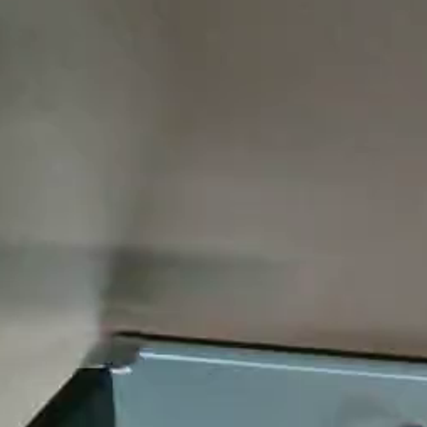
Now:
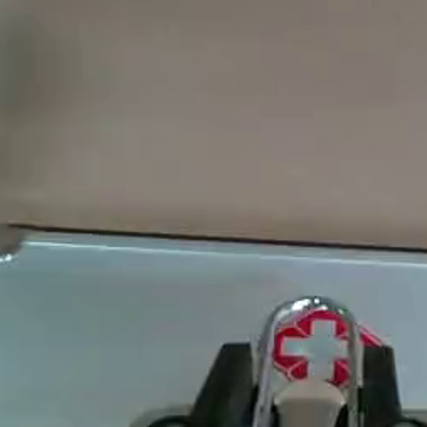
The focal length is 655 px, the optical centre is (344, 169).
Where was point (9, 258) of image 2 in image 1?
[128, 369]
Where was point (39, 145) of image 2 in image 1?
[155, 269]
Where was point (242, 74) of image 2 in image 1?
[342, 217]
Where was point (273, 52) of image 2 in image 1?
[370, 200]
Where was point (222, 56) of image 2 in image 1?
[325, 202]
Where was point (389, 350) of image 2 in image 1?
on the gripper
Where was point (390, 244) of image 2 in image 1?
out of view
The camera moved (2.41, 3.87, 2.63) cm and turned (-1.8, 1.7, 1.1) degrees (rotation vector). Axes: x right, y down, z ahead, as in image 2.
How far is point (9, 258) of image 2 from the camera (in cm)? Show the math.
Same point in image 1: (128, 369)
Lens distortion: small
Without the rotation = (128, 369) rotated by (1.8, -1.7, -1.1) degrees = (112, 353)
Disparity in x = 112 - 9 = 103 px
Pixels from centre = 112 - 344 = -232 px
Depth = (focal length * move right - pixels from centre * move ahead) / disparity = (655 * 2.41 - (-232) * 2.63) / 103 = (1578.55 - (-610.16)) / 103 = 2188.71 / 103 = 21.2 cm
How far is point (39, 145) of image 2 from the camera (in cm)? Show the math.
Same point in image 1: (155, 269)
Lens distortion: small
Without the rotation = (155, 269) rotated by (1.8, -1.7, -1.1) degrees = (136, 253)
Disparity in y = 253 - 145 = 108 px
Pixels from centre = 253 - 169 = 84 px
Depth = (focal length * move down - pixels from centre * move ahead) / disparity = (655 * 3.87 - 84 * 2.63) / 108 = (2534.85 - 220.92) / 108 = 2313.93 / 108 = 21.4 cm
